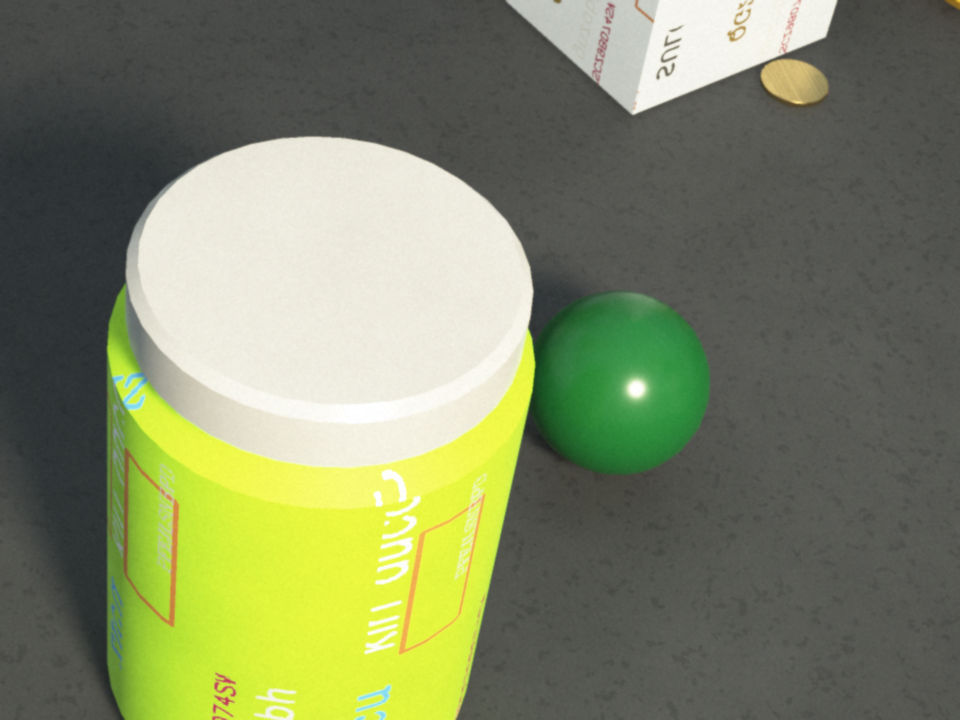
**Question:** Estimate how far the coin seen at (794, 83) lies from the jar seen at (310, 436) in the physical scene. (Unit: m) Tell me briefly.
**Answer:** Roughly 0.306 m.

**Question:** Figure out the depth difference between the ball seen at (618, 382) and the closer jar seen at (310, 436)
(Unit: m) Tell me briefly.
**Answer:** 0.125 m, approximately.

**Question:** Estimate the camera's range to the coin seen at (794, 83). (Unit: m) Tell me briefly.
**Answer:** That's 0.596 m.

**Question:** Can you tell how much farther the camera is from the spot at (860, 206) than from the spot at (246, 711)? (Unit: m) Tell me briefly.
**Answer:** Looks like 0.183 m.

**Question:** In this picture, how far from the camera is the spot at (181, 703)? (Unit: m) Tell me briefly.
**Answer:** Roughly 0.389 m.

